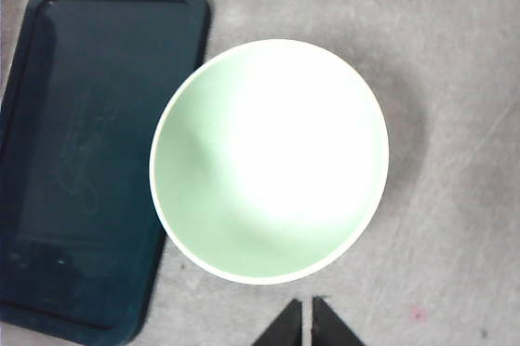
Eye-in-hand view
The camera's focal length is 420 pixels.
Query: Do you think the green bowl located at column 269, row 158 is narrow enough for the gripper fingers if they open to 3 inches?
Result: No
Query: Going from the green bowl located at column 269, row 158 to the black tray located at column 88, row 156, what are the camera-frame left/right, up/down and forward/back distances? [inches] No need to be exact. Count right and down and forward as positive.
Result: -5, 0, 1
